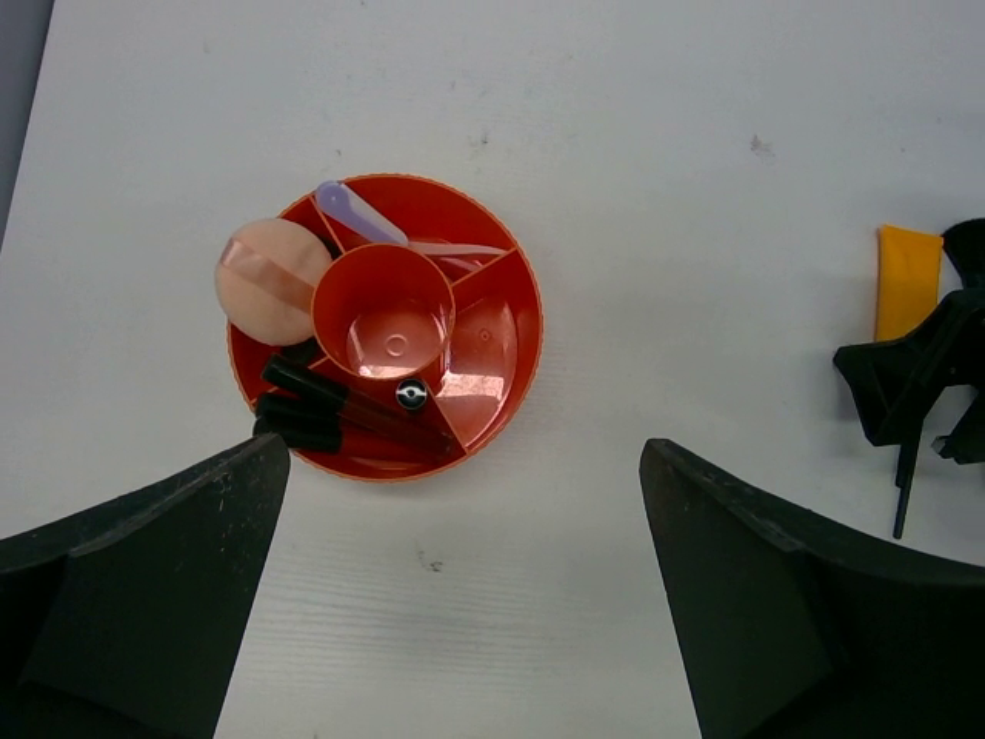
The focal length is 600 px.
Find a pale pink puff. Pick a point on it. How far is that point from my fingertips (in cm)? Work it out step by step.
Where the fingertips would meet: at (464, 447), depth ≈ 14.9 cm
Pale pink puff: at (270, 277), depth ≈ 27.2 cm
Ahead = object depth - fingertip depth = 27.2 - 14.9 = 12.3 cm
Right of the fingertips ≈ -9.2 cm
Down from the fingertips ≈ -6.3 cm
Total distance = √(ahead² + right² + down²) = √(12.3² + (-9.2)² + (-6.3)²) = 16.6 cm
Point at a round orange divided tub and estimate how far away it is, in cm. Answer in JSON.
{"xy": [493, 348], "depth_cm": 34.5}
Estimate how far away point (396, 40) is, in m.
0.400
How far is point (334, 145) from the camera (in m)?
0.387
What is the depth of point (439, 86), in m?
0.399
